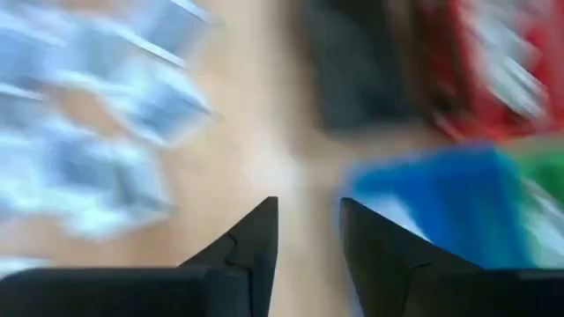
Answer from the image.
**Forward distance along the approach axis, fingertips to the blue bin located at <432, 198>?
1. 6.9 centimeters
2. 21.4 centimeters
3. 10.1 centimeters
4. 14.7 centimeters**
3.

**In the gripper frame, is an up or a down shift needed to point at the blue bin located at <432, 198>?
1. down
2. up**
1.

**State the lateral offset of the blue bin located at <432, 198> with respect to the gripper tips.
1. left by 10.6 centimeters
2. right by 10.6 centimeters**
2.

